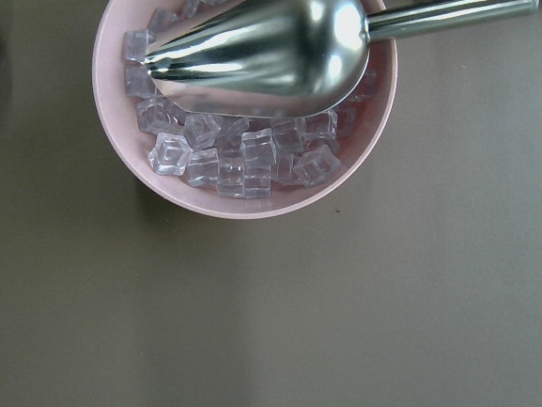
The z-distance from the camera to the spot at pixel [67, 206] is 38.2 cm.
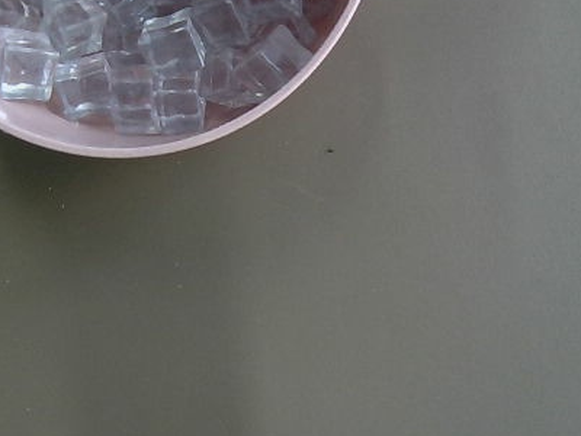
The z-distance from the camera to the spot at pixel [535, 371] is 33.9 cm.
